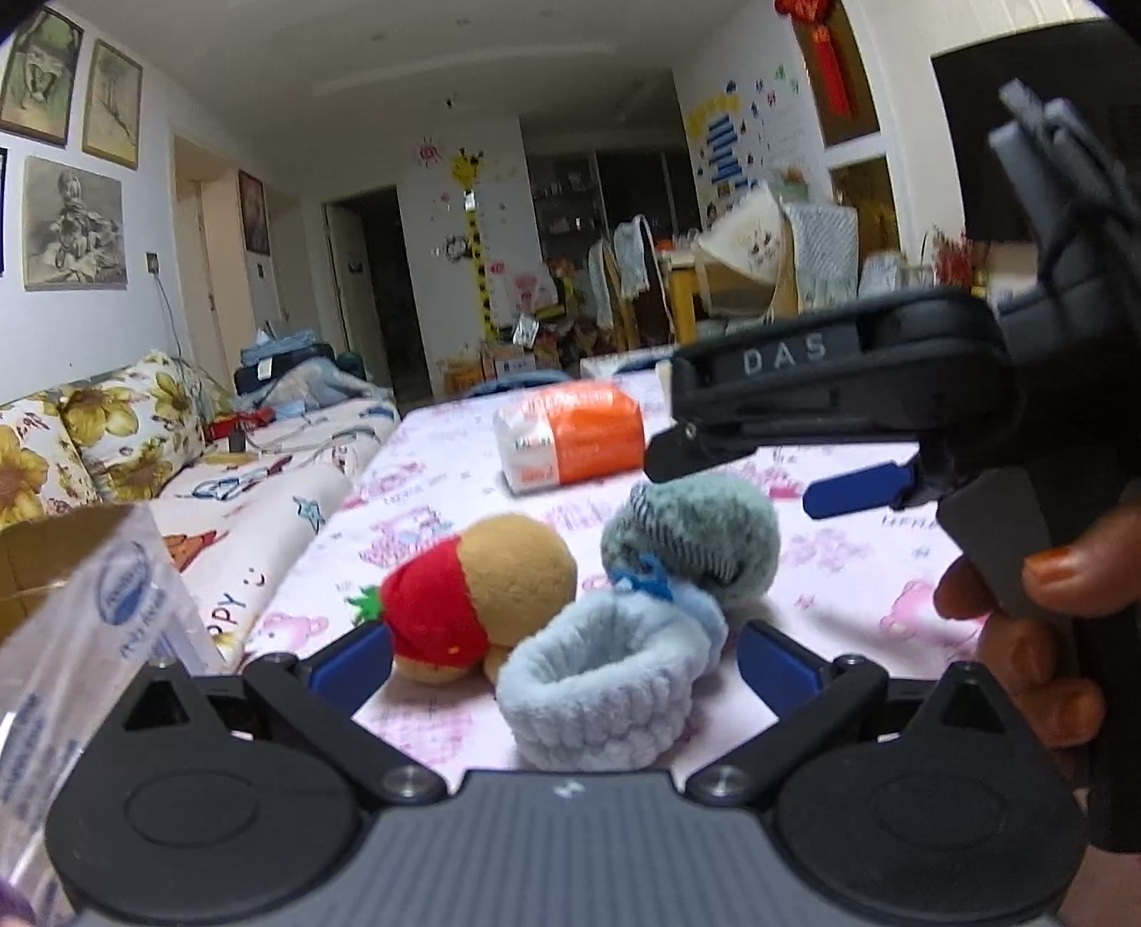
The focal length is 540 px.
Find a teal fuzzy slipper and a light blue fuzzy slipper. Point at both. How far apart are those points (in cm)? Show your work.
Teal fuzzy slipper: pixel (692, 535), depth ≈ 16.7 cm
Light blue fuzzy slipper: pixel (607, 685), depth ≈ 13.5 cm
Gap across the image ≈ 4.8 cm
Depth gap = 16.7 − 13.5 = 3.2 cm
Distance = √(gap across the image² + depth gap²) = √(4.8² + 3.2²) = 5.8 cm
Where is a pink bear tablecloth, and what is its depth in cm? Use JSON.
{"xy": [443, 485], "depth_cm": 42.5}
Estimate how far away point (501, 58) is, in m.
1.95
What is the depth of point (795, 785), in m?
0.06
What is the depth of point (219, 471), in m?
0.97
